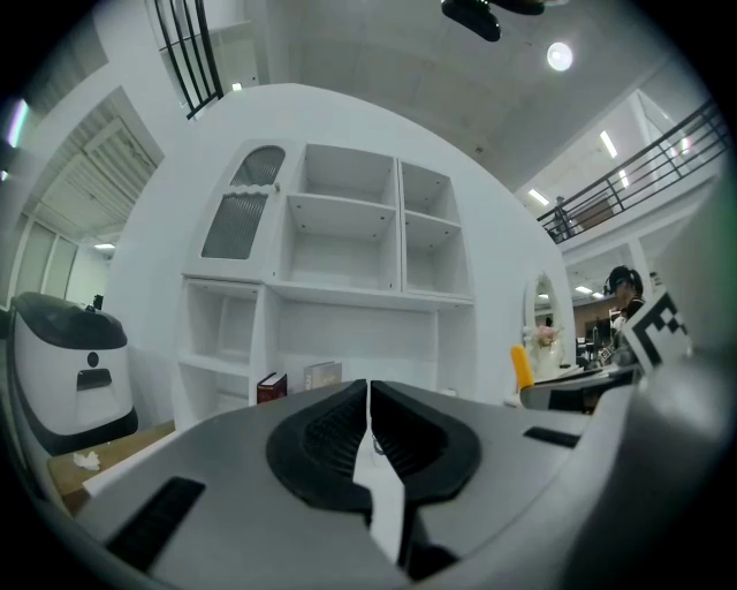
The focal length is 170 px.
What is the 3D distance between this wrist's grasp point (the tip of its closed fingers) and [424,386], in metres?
0.772

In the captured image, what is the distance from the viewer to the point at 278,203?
1.639 ft

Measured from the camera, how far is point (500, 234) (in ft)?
3.433

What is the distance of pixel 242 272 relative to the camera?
43.3 cm

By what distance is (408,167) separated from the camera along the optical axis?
0.695 m

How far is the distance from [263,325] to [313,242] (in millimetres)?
447

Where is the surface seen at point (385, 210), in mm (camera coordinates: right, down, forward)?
(68, -308, 600)

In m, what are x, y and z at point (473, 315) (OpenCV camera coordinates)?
(0.388, 0.077, 0.569)

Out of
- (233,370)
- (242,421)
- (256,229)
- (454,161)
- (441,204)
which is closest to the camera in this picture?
(242,421)

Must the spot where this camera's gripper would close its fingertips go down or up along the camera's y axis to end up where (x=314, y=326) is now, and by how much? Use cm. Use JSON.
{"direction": "down", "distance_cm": 8.3}

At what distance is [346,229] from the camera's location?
731mm

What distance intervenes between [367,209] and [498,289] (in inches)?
36.02

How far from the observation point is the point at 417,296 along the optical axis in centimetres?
54.0

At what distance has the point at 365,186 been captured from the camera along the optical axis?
828 mm

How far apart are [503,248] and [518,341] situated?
2.120 feet

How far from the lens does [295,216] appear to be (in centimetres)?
64.0

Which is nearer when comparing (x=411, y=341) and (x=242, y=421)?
(x=242, y=421)

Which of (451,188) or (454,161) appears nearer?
(451,188)

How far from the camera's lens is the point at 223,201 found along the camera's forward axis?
46.8 centimetres

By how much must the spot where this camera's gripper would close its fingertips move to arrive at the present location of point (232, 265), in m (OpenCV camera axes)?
(-0.400, -0.136, 0.320)

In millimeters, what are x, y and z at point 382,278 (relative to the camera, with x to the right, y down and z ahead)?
(65, -63, 692)

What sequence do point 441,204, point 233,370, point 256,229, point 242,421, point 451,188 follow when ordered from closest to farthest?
point 242,421
point 233,370
point 256,229
point 451,188
point 441,204

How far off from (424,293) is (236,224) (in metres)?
0.652

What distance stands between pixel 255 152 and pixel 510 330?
64.44 inches

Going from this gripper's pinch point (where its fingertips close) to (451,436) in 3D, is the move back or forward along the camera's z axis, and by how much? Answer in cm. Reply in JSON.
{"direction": "back", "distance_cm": 6.2}

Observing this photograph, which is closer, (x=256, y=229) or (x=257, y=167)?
(x=256, y=229)

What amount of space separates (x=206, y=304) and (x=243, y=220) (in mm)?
335
